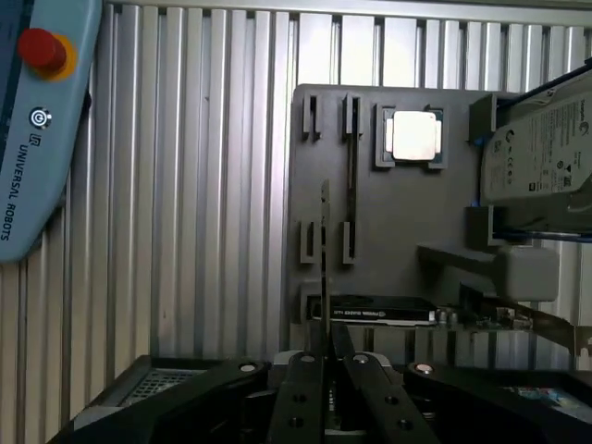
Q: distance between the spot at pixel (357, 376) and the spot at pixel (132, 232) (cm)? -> 28.6
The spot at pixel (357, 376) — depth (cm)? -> 9.6
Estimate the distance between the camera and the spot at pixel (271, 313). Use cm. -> 33.3
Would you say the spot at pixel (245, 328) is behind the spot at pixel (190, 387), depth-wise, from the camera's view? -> Yes
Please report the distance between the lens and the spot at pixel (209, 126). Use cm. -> 33.2
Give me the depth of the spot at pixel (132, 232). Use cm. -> 32.8
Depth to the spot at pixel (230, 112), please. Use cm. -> 33.2
